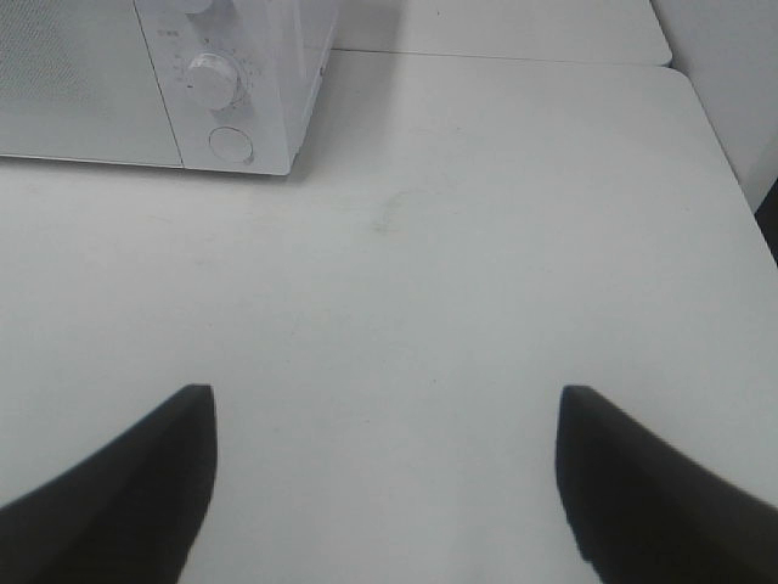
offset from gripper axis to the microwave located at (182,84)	5.9 inches left and 1.5 inches up
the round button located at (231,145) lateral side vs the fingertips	Left
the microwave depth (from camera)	18.3 inches
